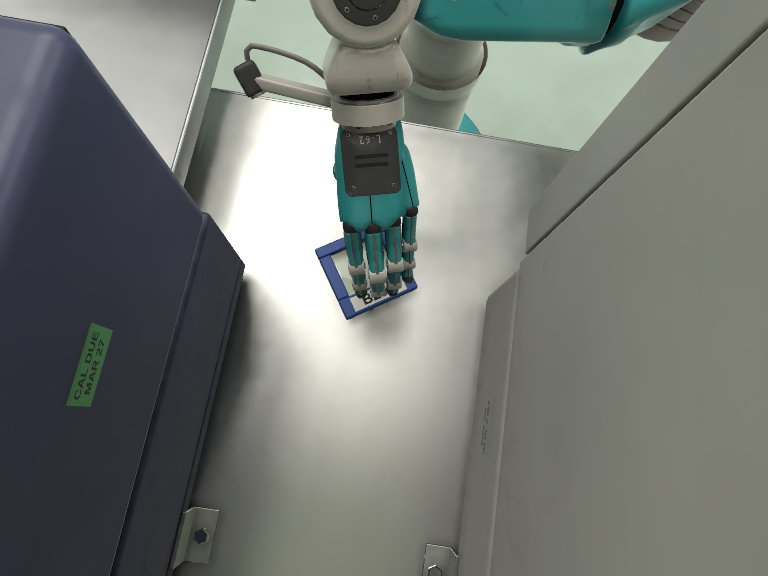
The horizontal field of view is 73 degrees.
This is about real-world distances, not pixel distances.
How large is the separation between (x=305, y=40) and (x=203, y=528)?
1.44 m

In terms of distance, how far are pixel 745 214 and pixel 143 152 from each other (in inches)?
9.13

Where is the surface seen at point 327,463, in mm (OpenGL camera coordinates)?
(-47, -145, -428)

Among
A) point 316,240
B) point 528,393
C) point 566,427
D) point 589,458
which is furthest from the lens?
point 316,240

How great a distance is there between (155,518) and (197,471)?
0.293ft

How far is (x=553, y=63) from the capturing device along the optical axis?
5.059 feet

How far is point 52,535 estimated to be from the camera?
0.702 feet

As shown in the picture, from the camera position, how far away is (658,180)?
191 mm

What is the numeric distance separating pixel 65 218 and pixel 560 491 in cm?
22.9

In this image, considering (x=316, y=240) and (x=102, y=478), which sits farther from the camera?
(x=316, y=240)

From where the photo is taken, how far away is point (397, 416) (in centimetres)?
44.1

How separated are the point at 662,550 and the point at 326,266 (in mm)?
349

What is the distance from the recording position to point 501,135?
1473 mm

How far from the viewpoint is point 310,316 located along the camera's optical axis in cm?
45.7

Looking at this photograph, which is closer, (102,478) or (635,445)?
(635,445)

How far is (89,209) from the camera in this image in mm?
201

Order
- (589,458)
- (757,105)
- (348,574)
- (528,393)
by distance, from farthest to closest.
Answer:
(348,574) > (528,393) > (589,458) > (757,105)

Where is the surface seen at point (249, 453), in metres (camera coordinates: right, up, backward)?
(-0.110, -0.136, -0.427)

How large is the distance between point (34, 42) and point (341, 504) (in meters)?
0.37

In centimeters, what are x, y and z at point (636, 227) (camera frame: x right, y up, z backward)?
(9.8, 2.3, -20.1)

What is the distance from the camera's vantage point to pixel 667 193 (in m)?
0.18

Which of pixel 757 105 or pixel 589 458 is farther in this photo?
pixel 589 458

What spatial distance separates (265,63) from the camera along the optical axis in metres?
1.49
